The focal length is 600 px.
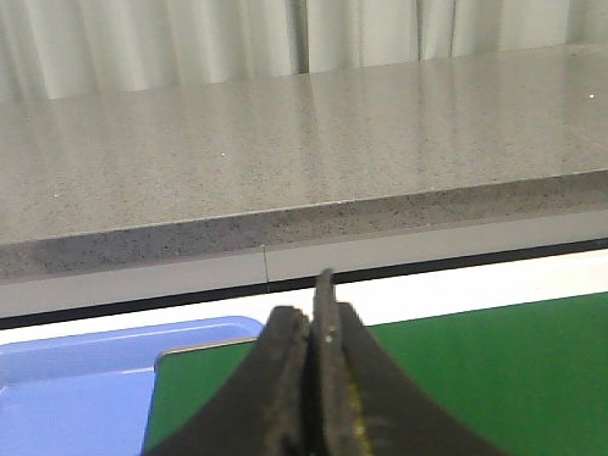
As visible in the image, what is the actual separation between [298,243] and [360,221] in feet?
0.221

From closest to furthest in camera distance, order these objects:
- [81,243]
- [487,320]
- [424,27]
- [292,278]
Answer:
[487,320] < [81,243] < [292,278] < [424,27]

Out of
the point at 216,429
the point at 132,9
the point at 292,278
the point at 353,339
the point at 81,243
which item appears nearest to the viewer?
the point at 216,429

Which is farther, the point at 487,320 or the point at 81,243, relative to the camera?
the point at 81,243

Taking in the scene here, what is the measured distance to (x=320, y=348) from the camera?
100mm

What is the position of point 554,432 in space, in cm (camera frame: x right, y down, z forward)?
(14.2, 11.6, 34.5)

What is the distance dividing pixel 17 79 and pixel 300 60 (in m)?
0.545

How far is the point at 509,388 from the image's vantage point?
1.245ft

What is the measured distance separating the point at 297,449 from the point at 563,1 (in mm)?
1291

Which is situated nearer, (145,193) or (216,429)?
(216,429)

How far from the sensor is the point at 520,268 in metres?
0.631

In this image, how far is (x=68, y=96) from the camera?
1.163 metres

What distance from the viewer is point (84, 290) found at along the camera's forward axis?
61.1cm

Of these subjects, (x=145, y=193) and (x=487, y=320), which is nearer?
(x=487, y=320)

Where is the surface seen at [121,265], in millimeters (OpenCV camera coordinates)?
(-181, 37, 600)

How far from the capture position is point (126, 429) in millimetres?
471

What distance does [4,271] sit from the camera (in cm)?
59.0

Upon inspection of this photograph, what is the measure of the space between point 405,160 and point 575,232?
19.8cm

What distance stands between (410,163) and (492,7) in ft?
2.267

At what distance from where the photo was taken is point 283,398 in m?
0.083

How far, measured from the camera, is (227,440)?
2.84 inches

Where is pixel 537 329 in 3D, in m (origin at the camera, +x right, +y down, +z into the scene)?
(0.166, 0.072, 0.427)

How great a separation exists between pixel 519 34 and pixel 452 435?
1.305 metres
